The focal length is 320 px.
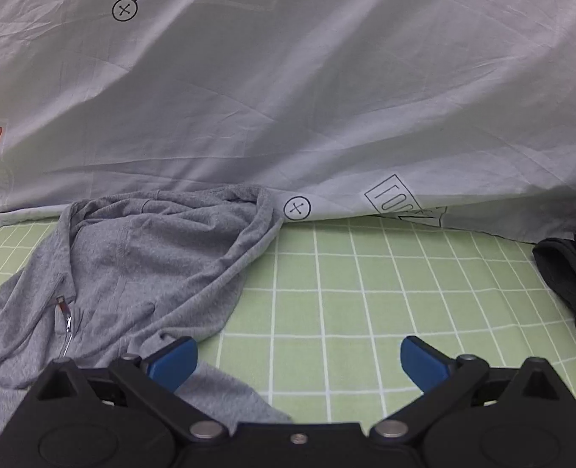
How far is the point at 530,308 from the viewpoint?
24.2cm

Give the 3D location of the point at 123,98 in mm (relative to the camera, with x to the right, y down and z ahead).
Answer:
(-173, -145, 279)

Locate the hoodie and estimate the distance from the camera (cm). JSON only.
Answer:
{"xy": [147, 263], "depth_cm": 25.7}

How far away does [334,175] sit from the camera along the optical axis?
31.0 centimetres

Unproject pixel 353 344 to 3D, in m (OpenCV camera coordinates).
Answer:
(0.048, 0.081, 0.219)

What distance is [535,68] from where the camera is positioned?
194mm

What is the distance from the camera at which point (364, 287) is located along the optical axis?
0.265 meters

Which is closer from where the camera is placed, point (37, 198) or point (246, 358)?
point (246, 358)

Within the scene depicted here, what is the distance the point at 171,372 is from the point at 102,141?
314mm

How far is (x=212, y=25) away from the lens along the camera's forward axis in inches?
9.34

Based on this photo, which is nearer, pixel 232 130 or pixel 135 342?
pixel 135 342

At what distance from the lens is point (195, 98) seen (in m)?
0.287

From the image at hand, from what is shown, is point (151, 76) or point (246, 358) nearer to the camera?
point (246, 358)

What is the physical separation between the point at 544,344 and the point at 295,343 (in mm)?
233

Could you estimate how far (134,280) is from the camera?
0.830ft

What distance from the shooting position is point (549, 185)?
25.5 cm

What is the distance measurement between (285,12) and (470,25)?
0.534 feet

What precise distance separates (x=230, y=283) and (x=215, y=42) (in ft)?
0.717
